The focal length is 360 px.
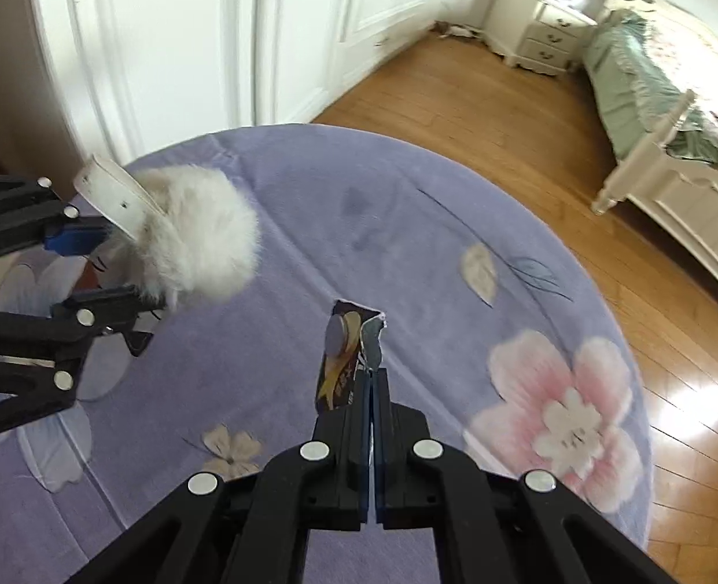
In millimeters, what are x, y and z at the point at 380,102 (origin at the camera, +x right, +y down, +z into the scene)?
(85, -767, 1301)

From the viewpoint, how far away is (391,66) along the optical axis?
150.4 centimetres

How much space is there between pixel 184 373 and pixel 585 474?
10.66 inches

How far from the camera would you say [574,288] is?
0.255 meters

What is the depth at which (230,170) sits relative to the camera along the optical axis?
255 mm

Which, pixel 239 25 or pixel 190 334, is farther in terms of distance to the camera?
pixel 239 25

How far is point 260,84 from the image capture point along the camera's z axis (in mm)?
722

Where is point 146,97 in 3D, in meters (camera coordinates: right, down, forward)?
(-0.368, -0.333, 0.463)

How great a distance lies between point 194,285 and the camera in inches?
5.20

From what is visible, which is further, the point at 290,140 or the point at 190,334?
the point at 290,140

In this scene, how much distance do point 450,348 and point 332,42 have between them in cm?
107.3

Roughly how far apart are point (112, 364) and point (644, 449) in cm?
39.1

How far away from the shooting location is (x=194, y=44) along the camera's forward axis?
0.485 metres

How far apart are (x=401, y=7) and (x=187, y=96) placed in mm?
1175

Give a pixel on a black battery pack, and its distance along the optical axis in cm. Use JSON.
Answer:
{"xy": [341, 365], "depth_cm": 14.0}

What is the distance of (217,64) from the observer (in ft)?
1.889

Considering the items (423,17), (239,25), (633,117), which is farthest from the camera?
(423,17)

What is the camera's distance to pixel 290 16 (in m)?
0.638
